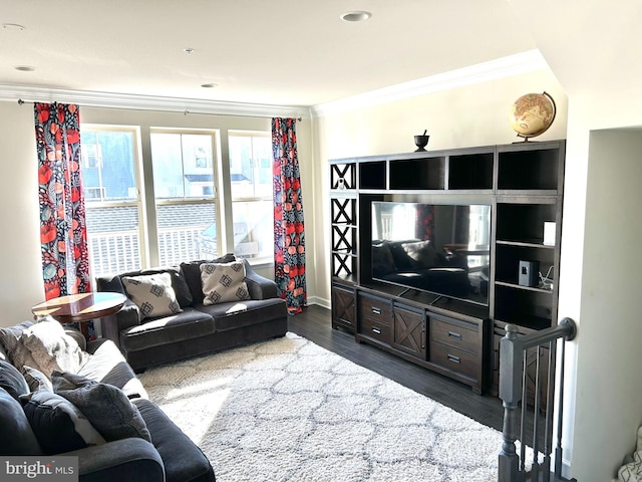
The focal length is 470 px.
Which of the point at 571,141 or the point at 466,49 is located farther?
the point at 466,49

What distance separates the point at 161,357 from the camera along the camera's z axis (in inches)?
163

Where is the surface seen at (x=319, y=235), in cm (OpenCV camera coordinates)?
(-2, -7, 616)

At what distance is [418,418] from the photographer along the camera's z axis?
3.20 meters

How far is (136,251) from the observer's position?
200 inches

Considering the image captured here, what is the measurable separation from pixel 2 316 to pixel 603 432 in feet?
15.8

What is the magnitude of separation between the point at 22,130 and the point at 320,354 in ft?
11.3

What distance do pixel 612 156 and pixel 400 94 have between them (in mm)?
2666

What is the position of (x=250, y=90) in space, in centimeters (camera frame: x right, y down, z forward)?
(-71, -150, 468)

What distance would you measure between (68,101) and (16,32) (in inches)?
75.3

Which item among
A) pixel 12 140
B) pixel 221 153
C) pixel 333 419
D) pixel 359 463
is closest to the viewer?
pixel 359 463

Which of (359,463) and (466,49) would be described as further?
(466,49)

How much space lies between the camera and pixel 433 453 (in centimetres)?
279

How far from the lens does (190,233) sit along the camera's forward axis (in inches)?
213

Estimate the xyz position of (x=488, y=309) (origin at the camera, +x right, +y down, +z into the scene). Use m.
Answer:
(1.33, 0.55, 3.72)

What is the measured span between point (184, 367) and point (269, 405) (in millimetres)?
1126

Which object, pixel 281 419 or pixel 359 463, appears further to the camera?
pixel 281 419

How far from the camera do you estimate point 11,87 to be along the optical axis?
4.18 m

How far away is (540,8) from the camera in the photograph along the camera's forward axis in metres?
1.86

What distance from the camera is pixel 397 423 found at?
10.3 feet

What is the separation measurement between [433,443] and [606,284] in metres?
1.38

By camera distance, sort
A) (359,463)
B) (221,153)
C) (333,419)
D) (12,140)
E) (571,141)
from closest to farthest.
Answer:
1. (571,141)
2. (359,463)
3. (333,419)
4. (12,140)
5. (221,153)

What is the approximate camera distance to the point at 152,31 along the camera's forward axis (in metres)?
2.74
